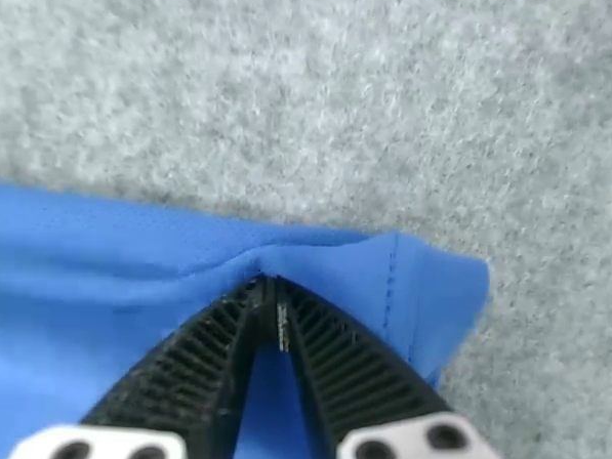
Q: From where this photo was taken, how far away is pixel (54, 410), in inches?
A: It's roughly 5.3in from the lens.
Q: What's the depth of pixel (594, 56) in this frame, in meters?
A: Pixel (594, 56) sits about 0.134m away.
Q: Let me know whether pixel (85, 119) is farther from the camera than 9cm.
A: yes
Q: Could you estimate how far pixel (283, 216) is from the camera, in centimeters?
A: The camera is 13.8cm from pixel (283, 216).
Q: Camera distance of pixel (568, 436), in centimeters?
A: Around 15.2cm.
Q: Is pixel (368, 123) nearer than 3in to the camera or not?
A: no
